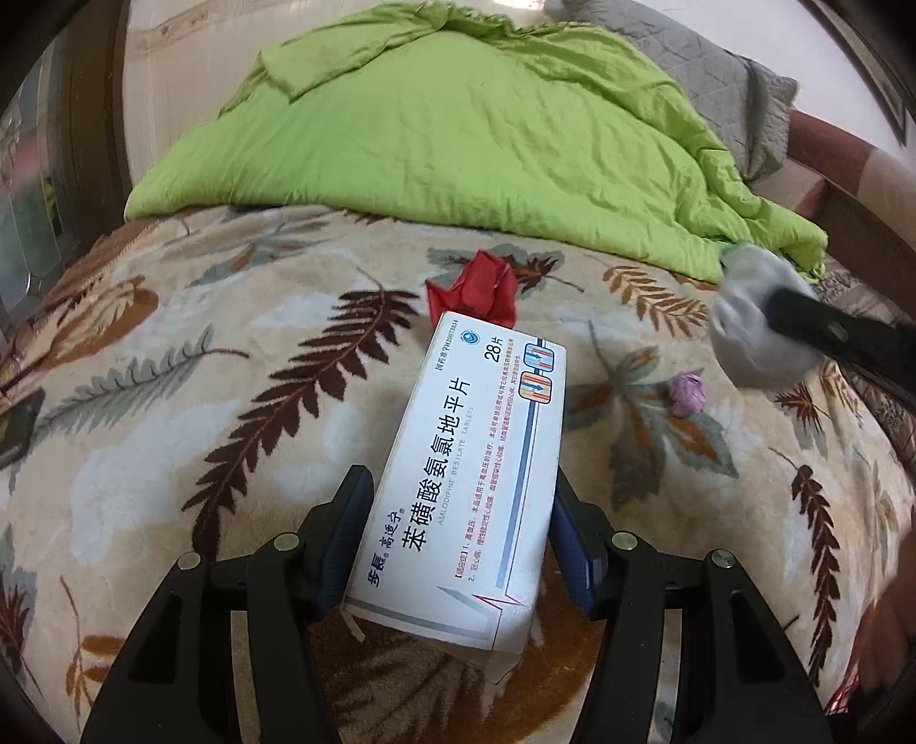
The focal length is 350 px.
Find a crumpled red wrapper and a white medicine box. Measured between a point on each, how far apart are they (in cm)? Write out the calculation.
Crumpled red wrapper: at (474, 288), depth ≈ 23.3 cm
White medicine box: at (474, 458), depth ≈ 10.1 cm
Difference across the image ≈ 8.6 cm
Depth difference = 23.3 - 10.1 = 13.2 cm
Total distance = √(difference across the image² + depth difference²) = √(8.6² + 13.2²) = 15.8 cm
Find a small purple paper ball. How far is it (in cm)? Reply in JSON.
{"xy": [687, 392], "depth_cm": 20.9}
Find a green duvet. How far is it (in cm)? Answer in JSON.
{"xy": [458, 132], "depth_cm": 38.5}
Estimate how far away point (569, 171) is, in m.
0.419
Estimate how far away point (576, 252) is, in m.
0.388
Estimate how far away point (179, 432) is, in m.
0.146
